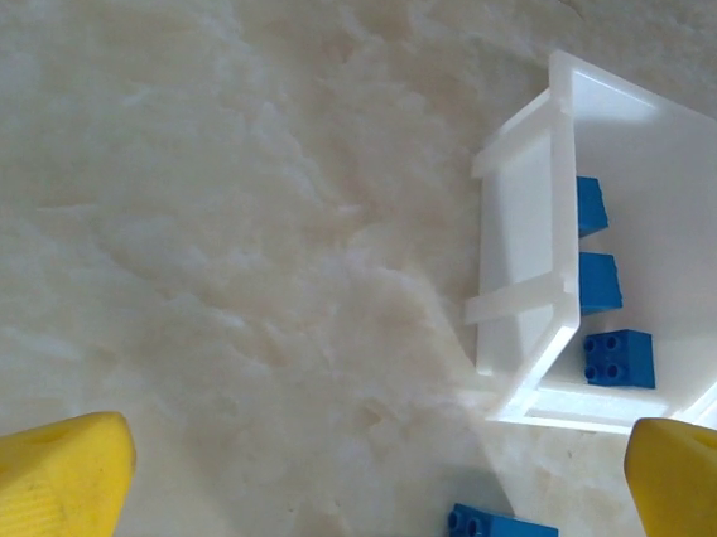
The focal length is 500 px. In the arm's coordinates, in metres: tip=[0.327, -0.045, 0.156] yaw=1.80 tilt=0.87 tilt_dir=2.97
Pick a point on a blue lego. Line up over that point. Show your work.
Blue lego: at (480, 533)
Where the gripper would land: (241, 432)
Offset right in the image ≈ 0.104 m
Offset up in the image ≈ -0.043 m
Image right, in the arm's axes = (cos(yaw), sin(yaw)) = (cos(1.80), sin(1.80)) = (-0.227, 0.974)
Image up, in the arm's axes = (-sin(yaw), cos(yaw)) = (-0.974, -0.227)
Move = offset right · image right + offset up · image up = 0.104 · (-0.227, 0.974) + (-0.043) · (-0.974, -0.227) = (0.018, 0.111) m
Target = tip + move = (0.327, -0.045) + (0.018, 0.111) = (0.345, 0.066) m
Distance to move = √(0.018² + 0.111²) = 0.112 m
Lined up before the move (within 0.02 m)? 0.112 ≥ 0.02, so no
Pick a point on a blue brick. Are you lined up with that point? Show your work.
Blue brick: at (601, 294)
Where the gripper would land: (241, 432)
Offset right in the image ≈ 0.184 m
Offset up in the image ≈ 0.073 m
Image right, in the arm's axes = (cos(yaw), sin(yaw)) = (cos(1.80), sin(1.80)) = (-0.227, 0.974)
Image up, in the arm's axes = (-sin(yaw), cos(yaw)) = (-0.974, -0.227)
Move = offset right · image right + offset up · image up = 0.184 · (-0.227, 0.974) + 0.073 · (-0.974, -0.227) = (-0.113, 0.163) m
Target = tip + move = (0.327, -0.045) + (-0.113, 0.163) = (0.214, 0.118) m
Distance to move = √((-0.113)² + 0.163²) = 0.198 m
Lined up (within 0.02 m)? 0.198 ≥ 0.02, so no
